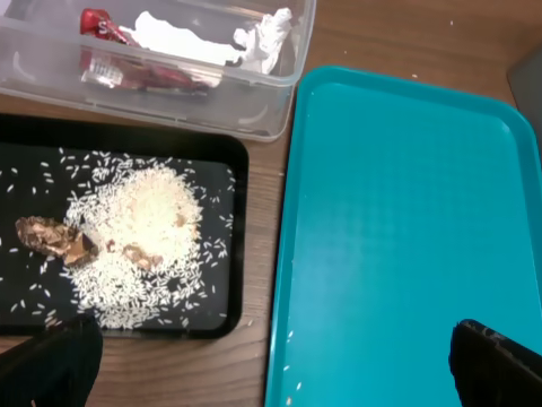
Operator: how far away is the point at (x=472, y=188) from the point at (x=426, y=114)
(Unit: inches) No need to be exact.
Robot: 4 in
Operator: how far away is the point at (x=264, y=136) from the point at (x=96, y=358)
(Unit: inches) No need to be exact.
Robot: 13 in
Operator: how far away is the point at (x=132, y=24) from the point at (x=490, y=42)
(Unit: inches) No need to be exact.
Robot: 19 in
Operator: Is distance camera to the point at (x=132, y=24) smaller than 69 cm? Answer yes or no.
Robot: yes
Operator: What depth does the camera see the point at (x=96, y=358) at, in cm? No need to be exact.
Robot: 9 cm
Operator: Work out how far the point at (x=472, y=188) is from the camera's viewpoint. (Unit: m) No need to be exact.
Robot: 0.42 m
